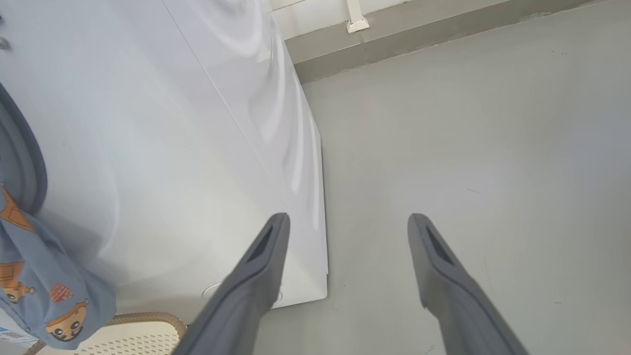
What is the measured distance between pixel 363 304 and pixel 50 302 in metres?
0.352

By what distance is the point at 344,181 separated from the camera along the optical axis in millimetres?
602

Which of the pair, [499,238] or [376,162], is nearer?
[499,238]

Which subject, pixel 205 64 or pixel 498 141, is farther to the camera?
pixel 498 141

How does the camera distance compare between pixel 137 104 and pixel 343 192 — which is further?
pixel 343 192

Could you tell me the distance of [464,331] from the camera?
0.062 metres

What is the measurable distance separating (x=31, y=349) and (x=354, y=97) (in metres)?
0.759

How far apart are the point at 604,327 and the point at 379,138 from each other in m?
0.469

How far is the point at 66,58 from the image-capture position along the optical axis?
17.8cm

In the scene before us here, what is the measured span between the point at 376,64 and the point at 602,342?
2.577 ft

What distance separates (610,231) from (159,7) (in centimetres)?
54.4

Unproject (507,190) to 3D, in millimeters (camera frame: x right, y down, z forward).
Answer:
(310, 22, 459)

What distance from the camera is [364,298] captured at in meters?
0.426

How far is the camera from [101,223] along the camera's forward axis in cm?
31.2

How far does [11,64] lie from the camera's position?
198mm

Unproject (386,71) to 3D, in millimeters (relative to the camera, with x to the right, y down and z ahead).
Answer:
(200, -297, 824)

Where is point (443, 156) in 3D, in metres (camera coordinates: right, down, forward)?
(0.244, -0.041, 0.556)

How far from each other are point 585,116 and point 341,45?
612mm

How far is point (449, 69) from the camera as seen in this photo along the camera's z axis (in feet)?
2.394

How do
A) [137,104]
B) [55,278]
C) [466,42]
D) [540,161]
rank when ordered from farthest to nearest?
[466,42], [540,161], [55,278], [137,104]

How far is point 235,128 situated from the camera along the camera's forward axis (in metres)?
0.259

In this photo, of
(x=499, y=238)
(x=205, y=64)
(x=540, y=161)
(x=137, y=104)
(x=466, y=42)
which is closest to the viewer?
(x=137, y=104)

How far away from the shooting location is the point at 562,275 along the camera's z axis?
34.7cm
